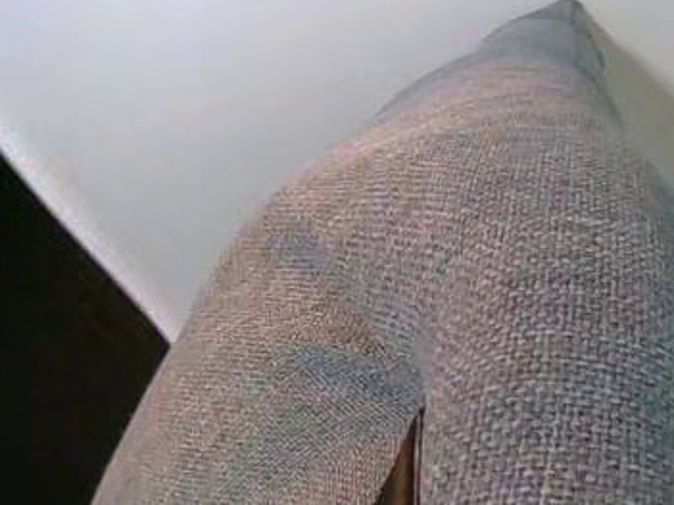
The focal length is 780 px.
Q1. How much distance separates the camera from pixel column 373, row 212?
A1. 0.122 meters

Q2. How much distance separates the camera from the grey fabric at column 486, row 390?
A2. 0.073 meters

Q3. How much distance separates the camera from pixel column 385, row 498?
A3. 0.078 meters

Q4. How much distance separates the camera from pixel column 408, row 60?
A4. 0.288 meters

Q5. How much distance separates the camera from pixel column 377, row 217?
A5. 0.121 meters

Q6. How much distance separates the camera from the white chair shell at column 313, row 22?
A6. 0.289 meters

